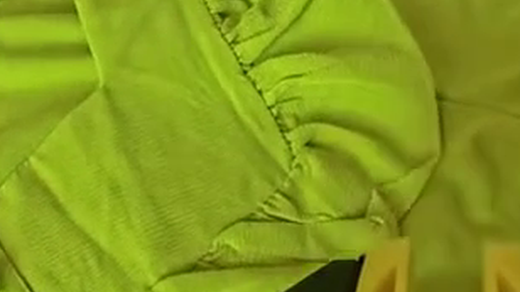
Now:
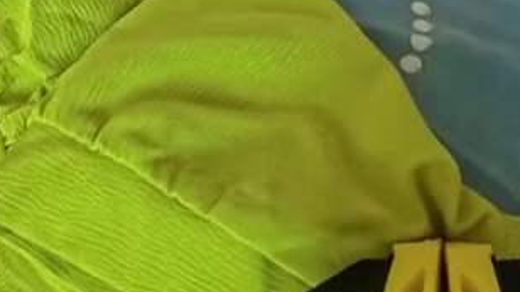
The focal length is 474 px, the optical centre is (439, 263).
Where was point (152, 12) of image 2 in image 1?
out of view
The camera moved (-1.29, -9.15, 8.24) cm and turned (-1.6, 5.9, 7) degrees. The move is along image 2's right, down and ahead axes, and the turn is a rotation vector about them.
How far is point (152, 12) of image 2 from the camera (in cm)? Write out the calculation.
Same point in image 1: out of view, so can't triangulate
Depth ≈ 16.0 cm
